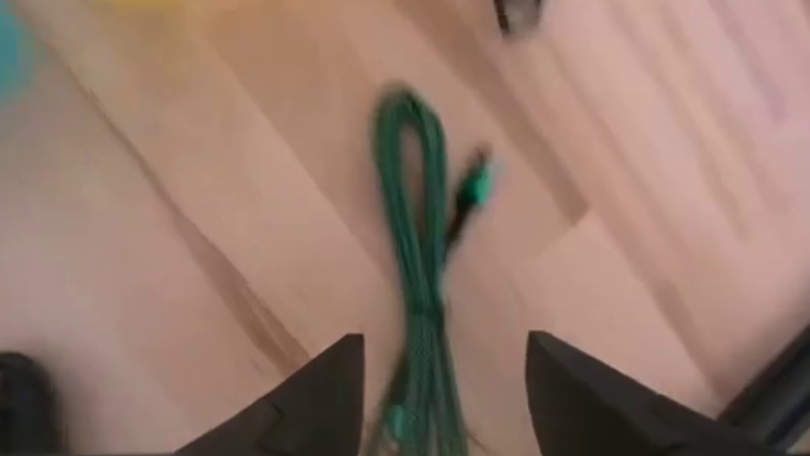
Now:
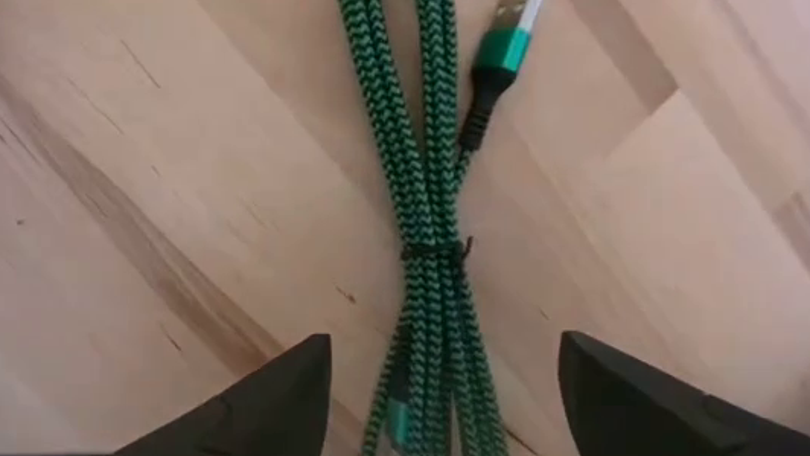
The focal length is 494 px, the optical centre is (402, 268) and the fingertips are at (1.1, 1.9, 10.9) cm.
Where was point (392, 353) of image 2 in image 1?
[395, 377]
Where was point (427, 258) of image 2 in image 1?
[421, 315]
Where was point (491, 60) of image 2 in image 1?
[468, 195]
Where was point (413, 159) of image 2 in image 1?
[416, 249]
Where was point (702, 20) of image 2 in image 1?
[608, 164]
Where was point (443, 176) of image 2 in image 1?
[435, 263]
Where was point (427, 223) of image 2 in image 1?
[423, 292]
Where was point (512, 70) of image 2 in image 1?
[481, 204]
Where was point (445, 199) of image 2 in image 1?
[435, 277]
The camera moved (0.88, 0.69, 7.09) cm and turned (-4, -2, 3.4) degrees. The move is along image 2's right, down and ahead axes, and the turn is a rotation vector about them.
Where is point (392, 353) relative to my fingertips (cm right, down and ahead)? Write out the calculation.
Match in image 1: (395, 377)
Lens distortion: small
Corrected for the turn = (395, 377) rotated by (4, 2, -3.4) degrees = (418, 341)
Shift in x = 418 − 392 = 26 px
Pixels from centre = 418 − 402 = 16 px
Depth = (focal length × move right − pixels from centre × move ahead) ÷ shift = (494 × 0.88 − 16 × 7.09) ÷ 26 = (434.72 − 113.44) ÷ 26 = 321.28 ÷ 26 = 12.4 cm
Right of the camera = (x − centre x) × depth ÷ focal length = (392 − 402) × 12.4 ÷ 494 = -0.3 cm
Down from the camera = (y − centre y) × depth ÷ focal length = (353 − 268) × 12.4 ÷ 494 = 2.1 cm
Offset = (right, down, depth) − fingertips = (-0.3, 2.1, 12.4) − (1.1, 1.9, 10.9) = (-1.4, 0.2, 1.5) cm
If I closed now, would that point be between the fingertips? maybe
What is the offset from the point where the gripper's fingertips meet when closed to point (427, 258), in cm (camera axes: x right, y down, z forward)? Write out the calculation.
Match in image 1: (421, 315)
Lens distortion: small
Corrected for the turn = (421, 315) rotated by (4, 2, -3.4) degrees = (440, 279)
Shift in y = 279 − 258 = 21 px
Pixels from centre = 279 − 268 = 11 px
Depth = (focal length × move down − pixels from centre × move ahead) ÷ shift = (494 × 0.69 − 11 × 7.09) ÷ 21 = (340.86 − 77.99) ÷ 21 = 262.87 ÷ 21 = 12.5 cm
Right of the camera = (x − centre x) × depth ÷ focal length = (427 − 402) × 12.5 ÷ 494 = 0.6 cm
Down from the camera = (y − centre y) × depth ÷ focal length = (258 − 268) × 12.5 ÷ 494 = -0.3 cm
Offset = (right, down, depth) − fingertips = (0.6, -0.3, 12.5) − (1.1, 1.9, 10.9) = (-0.5, -2.2, 1.6) cm
If I closed now, would that point be between the fingertips? no
